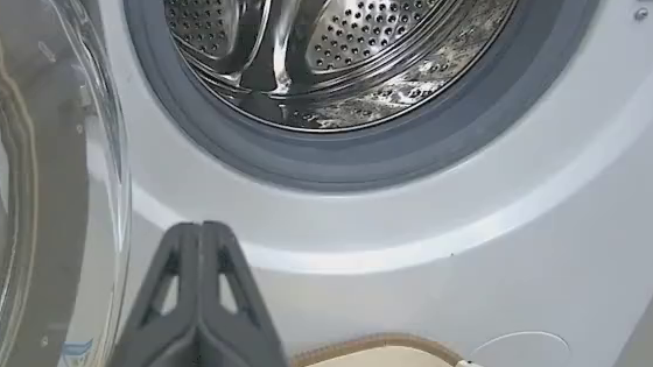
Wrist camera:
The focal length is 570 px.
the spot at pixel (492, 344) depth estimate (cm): 62
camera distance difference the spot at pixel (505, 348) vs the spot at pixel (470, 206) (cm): 9
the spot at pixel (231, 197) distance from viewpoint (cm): 50
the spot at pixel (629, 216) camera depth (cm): 54
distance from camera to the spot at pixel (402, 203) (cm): 53
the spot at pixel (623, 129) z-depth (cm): 50
